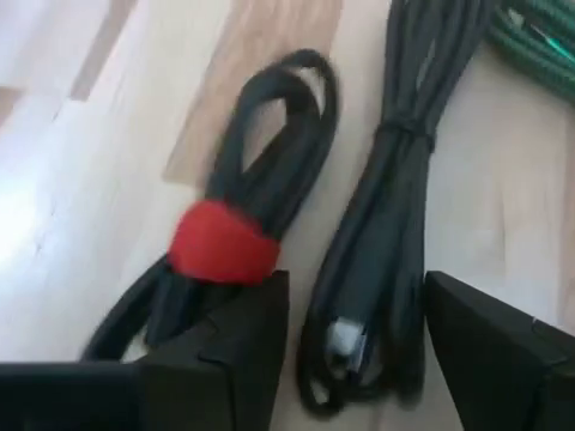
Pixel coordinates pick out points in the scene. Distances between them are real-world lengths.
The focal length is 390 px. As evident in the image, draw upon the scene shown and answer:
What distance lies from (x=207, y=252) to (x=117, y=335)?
43mm

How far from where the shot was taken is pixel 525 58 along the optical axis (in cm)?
12.7

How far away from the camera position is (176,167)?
143 millimetres

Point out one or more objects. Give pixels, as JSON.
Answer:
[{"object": "folded black strand", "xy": [374, 228]}, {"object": "red band", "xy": [224, 243]}]

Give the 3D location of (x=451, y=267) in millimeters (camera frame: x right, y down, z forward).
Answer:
(50, 16, 115)

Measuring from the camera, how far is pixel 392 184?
10.8 centimetres

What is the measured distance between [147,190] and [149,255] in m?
0.024

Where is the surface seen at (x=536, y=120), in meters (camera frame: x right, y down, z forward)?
(0.086, -0.033, 0.126)

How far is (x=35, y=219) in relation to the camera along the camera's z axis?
0.474ft

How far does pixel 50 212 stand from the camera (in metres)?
0.145

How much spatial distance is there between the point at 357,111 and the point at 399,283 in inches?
2.64

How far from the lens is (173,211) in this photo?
13.7cm

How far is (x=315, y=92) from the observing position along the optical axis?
0.142 meters

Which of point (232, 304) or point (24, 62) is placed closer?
point (232, 304)

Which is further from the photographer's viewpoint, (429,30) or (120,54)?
(120,54)

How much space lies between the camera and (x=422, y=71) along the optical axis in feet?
0.391

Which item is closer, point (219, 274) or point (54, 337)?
point (219, 274)

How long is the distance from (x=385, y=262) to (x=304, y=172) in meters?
0.035
